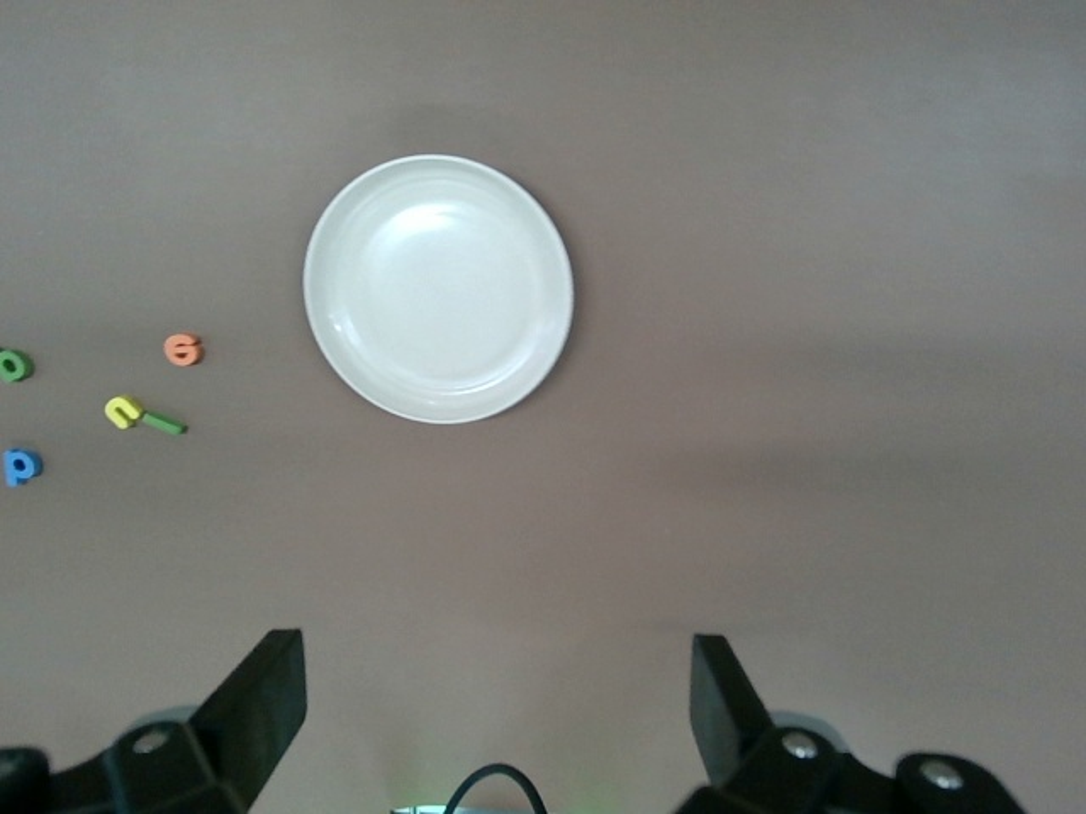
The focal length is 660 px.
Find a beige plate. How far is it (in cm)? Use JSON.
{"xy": [438, 289], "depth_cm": 50.5}
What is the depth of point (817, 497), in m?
0.548
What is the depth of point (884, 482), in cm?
54.2
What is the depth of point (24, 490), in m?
0.575
